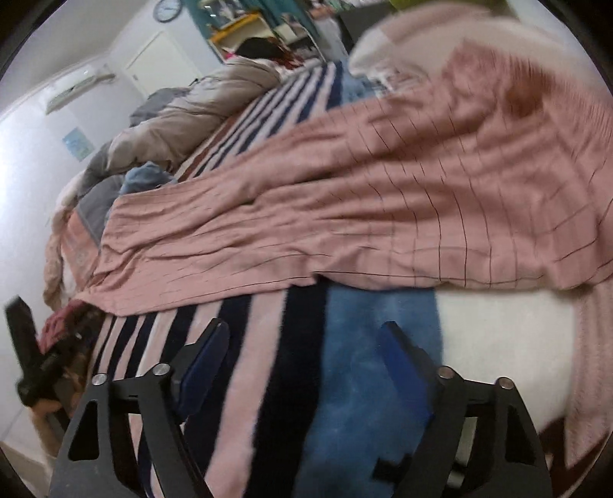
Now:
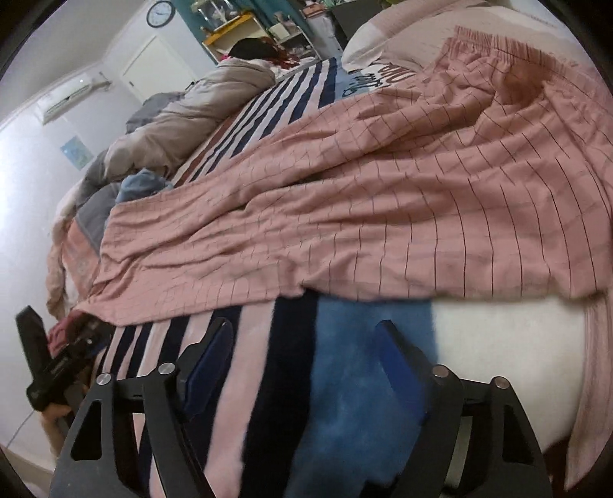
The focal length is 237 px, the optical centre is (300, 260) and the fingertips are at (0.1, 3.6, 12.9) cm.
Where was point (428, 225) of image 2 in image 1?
[432, 223]
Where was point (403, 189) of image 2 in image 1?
[410, 190]
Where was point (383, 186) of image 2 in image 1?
[392, 186]
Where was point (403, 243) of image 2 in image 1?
[408, 238]
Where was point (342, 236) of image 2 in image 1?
[352, 231]
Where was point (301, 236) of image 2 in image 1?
[312, 231]
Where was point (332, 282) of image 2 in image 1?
[343, 272]
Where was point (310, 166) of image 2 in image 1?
[321, 165]
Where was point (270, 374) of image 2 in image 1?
[281, 361]
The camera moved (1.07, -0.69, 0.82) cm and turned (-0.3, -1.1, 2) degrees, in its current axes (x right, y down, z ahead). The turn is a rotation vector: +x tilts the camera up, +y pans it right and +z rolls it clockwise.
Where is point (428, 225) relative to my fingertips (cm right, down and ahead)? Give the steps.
Same point in image 1: (432, 223)
Lens distortion: too large to triangulate
Depth by eye ≈ 11.9 cm
Right of the camera ≈ 7.3 cm
Down from the camera ≈ -2.0 cm
From the fingertips = (right, down, depth) − fingertips = (7.3, -2.0, 11.9) − (0.1, 3.6, 12.9) = (7.2, -5.6, -1.0) cm
Between the fingers? no
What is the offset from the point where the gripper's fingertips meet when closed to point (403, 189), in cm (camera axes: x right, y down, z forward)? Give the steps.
Same point in image 1: (410, 190)
Lens distortion: too large to triangulate
Depth by eye ≈ 12.8 cm
Right of the camera ≈ 6.2 cm
Down from the camera ≈ -4.3 cm
From the fingertips = (right, down, depth) − fingertips = (6.2, -4.3, 12.8) − (0.1, 3.6, 12.9) = (6.1, -7.9, -0.1) cm
Between the fingers? no
